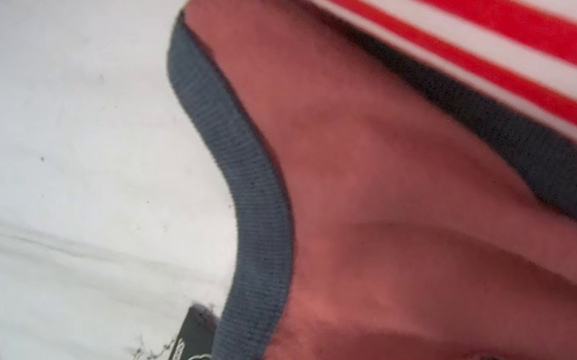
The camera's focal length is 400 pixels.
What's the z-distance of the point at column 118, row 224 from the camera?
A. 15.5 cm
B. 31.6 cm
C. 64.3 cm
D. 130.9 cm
A.

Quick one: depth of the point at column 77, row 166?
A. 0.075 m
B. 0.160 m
B.

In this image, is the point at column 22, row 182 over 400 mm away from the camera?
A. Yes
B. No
B.

